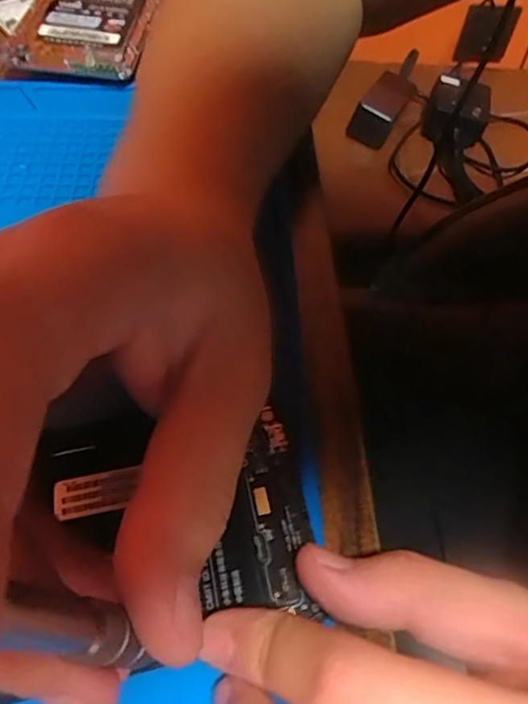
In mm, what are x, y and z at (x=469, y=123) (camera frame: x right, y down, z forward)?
(277, -308, 774)

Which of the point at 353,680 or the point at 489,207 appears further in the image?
the point at 489,207

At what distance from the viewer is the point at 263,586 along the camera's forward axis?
170 mm

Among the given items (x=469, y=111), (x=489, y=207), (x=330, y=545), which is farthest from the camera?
(x=469, y=111)

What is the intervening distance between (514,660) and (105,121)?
281mm

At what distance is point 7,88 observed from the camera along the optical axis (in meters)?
0.311

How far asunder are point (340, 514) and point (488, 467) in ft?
0.785

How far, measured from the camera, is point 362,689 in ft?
0.401

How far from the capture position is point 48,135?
0.944ft

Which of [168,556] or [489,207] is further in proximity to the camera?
[489,207]

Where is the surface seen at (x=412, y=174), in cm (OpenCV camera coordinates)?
(20.0, -23.8, 77.6)

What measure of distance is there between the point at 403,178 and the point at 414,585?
0.695 m

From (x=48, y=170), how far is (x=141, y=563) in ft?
0.711

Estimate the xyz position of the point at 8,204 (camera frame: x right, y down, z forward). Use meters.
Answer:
(-0.115, -0.066, 0.262)

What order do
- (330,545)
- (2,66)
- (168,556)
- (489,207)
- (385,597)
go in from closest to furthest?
1. (168,556)
2. (385,597)
3. (330,545)
4. (2,66)
5. (489,207)

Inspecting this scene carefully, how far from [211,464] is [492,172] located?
766 millimetres

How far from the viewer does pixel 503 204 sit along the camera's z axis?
51.9cm

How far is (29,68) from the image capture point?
1.012ft

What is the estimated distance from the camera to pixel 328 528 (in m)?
0.187

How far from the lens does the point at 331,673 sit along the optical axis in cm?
12.5

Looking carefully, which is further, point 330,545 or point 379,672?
point 330,545

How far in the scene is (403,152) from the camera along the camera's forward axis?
2.584 feet

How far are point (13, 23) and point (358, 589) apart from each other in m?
0.363
